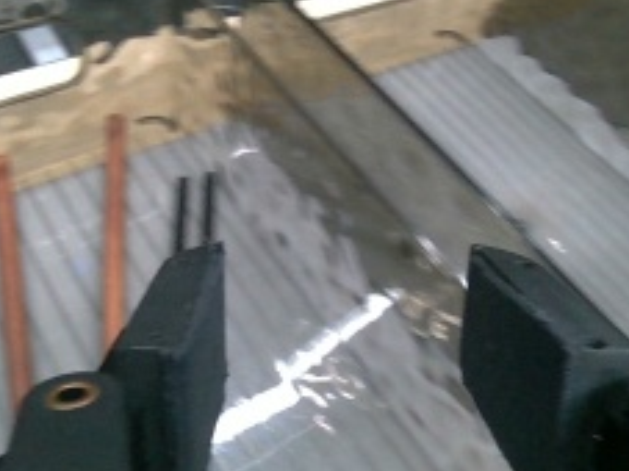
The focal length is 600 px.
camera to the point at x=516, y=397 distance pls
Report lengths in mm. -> 83
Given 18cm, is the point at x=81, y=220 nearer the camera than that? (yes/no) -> No
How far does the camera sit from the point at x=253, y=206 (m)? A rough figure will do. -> 0.24
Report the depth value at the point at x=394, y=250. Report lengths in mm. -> 172
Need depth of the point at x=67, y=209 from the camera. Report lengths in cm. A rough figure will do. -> 23
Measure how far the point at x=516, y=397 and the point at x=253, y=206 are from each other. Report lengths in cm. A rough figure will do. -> 17
